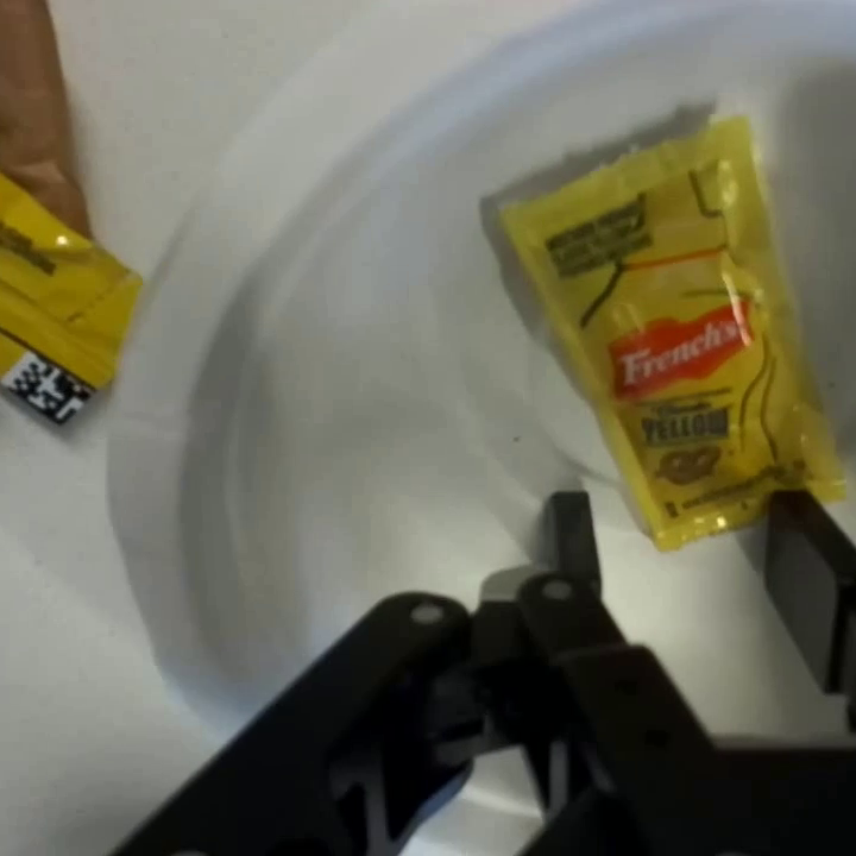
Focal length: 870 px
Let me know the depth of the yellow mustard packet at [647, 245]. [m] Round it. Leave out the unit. 0.14
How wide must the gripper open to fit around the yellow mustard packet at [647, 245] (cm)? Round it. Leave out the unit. 4
